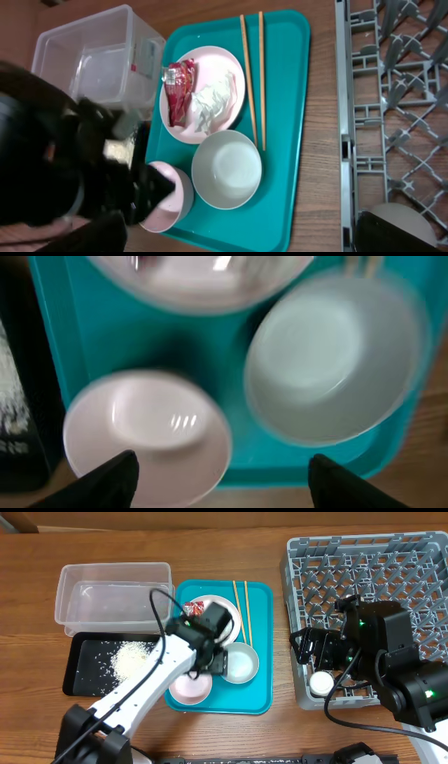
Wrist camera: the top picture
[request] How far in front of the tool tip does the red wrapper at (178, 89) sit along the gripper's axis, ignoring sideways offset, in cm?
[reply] Looks like 39.1 cm.
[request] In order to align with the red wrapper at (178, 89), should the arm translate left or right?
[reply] I'm going with left.
